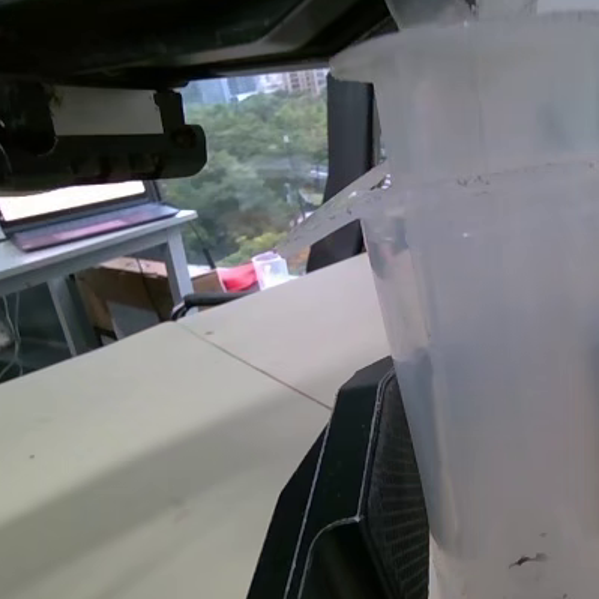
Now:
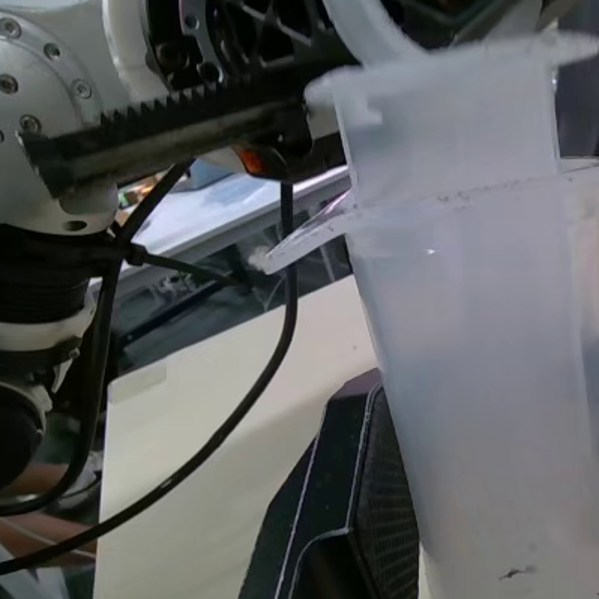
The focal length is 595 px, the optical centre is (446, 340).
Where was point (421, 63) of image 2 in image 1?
moved
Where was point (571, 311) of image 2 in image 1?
moved
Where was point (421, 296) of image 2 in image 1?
moved
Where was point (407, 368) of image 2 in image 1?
moved
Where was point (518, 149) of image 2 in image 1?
moved
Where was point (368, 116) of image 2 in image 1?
moved
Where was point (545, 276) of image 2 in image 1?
moved
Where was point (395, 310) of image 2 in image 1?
moved
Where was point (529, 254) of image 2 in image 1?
moved
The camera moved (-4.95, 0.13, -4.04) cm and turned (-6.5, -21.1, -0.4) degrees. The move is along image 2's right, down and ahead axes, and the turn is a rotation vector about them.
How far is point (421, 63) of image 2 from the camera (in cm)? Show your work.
Match in image 1: it moved, so can't triangulate
Depth: about 7.0 cm
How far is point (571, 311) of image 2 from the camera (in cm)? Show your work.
Match in image 1: it moved, so can't triangulate
Depth: about 7.4 cm
